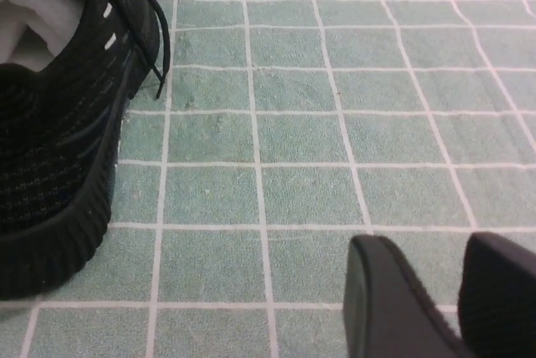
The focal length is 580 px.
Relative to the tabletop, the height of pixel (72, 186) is 3.8 cm.
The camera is 21.6 cm above the tabletop.
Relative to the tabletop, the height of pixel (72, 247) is 1.9 cm.
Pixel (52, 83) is 8.1 cm above the tabletop.
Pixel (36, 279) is 1.6 cm above the tabletop.
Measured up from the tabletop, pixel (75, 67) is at 7.6 cm.
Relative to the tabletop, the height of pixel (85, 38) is 7.8 cm.
